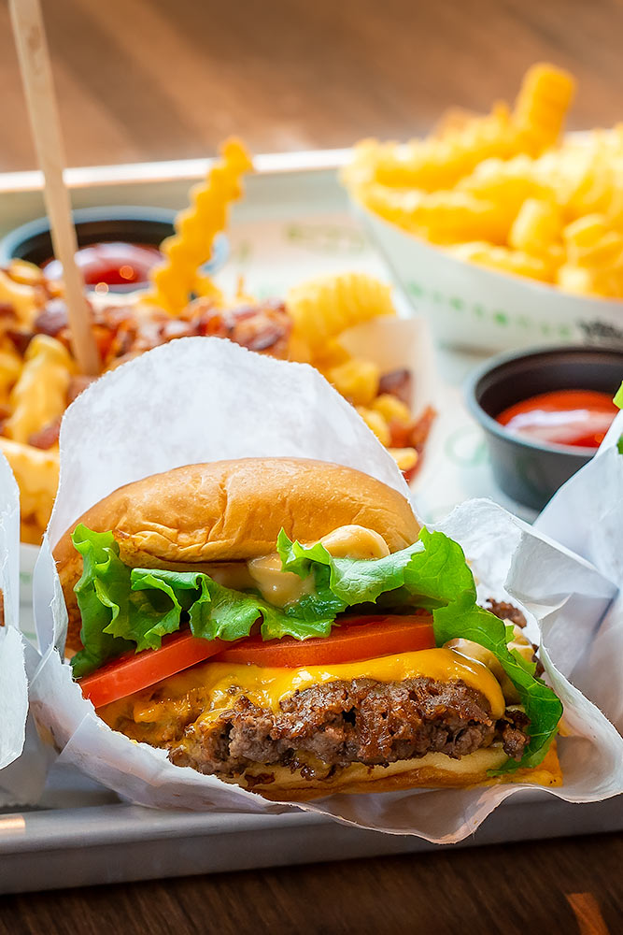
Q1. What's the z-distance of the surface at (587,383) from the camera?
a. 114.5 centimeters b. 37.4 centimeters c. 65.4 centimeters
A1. c. 65.4 centimeters

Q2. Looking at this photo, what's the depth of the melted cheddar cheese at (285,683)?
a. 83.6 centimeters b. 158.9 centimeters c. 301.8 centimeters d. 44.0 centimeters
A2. d. 44.0 centimeters

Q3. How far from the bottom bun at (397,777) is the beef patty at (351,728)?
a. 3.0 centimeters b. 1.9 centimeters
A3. a. 3.0 centimeters

